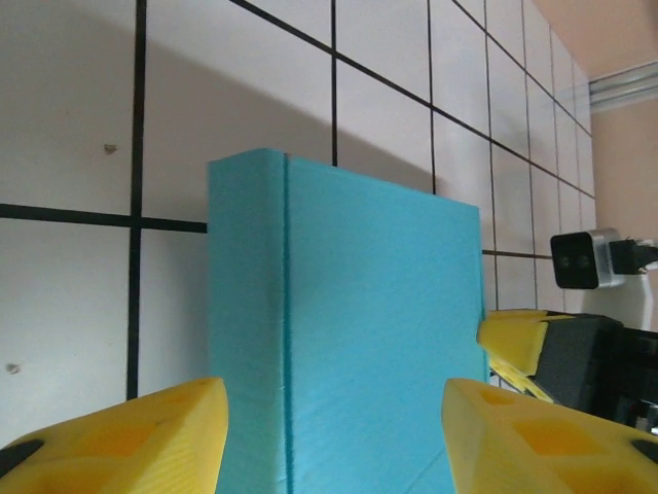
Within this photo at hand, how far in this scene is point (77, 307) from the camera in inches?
4.93

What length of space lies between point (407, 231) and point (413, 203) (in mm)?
15

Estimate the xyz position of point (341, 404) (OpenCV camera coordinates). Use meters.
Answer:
(0.005, 0.054, 0.140)

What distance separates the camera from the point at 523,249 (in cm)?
40.1

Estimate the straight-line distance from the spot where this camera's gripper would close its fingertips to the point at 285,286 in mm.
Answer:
38

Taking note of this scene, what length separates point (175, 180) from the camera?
0.150 metres

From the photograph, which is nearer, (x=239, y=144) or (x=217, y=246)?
(x=217, y=246)

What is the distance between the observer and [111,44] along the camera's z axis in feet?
0.448

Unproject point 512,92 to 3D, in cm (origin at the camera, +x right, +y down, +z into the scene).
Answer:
(18.5, -15.7, 40.4)

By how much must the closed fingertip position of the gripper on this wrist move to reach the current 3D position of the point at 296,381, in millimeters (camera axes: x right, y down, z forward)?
(-11, 6, 30)

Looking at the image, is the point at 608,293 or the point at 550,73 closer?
the point at 608,293

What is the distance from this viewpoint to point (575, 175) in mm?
559

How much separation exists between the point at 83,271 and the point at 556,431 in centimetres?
13.2

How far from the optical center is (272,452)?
11.8cm

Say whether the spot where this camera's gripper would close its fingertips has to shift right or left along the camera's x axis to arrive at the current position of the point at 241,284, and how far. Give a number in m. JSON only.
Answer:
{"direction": "left", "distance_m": 0.028}

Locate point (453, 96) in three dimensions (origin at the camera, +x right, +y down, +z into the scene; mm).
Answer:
(98, -118, 312)

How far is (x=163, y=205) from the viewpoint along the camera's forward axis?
0.147m

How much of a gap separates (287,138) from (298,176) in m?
0.069

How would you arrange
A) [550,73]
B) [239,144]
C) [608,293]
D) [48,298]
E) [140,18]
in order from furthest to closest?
[550,73] > [608,293] > [239,144] > [140,18] > [48,298]

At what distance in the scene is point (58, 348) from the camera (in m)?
0.121

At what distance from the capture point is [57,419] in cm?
12.0

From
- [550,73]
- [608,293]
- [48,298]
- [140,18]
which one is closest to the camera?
[48,298]

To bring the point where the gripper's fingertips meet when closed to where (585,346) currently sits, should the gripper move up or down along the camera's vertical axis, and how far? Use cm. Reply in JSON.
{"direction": "down", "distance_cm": 2.5}

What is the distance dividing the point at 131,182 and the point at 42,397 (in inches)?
2.81

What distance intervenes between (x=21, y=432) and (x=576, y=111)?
70.0 centimetres

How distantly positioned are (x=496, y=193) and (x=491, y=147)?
0.135 ft

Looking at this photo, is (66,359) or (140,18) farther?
(140,18)
